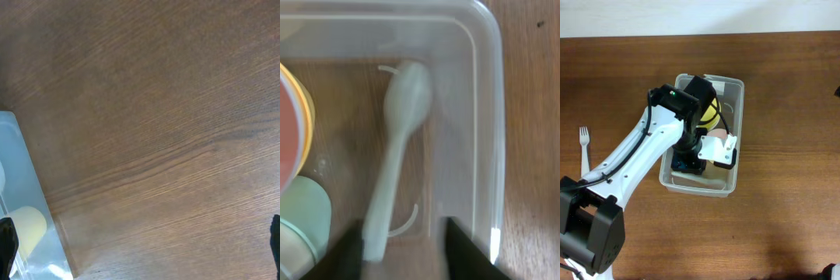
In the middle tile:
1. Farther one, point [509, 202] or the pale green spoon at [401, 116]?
Point [509, 202].
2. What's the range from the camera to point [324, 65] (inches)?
7 inches.
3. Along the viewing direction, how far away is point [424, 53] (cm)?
20 centimeters.
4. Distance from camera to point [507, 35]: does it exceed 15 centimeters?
Yes.
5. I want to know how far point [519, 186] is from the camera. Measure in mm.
238 millimeters.
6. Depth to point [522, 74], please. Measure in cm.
22 centimeters.
